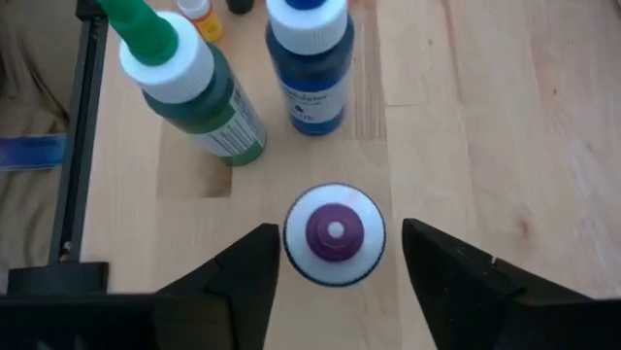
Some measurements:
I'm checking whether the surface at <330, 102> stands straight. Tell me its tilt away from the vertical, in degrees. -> 3
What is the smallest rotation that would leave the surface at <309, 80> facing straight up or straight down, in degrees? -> 90
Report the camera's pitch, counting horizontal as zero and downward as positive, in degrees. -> 74
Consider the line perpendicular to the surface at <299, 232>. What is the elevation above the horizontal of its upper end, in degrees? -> 53
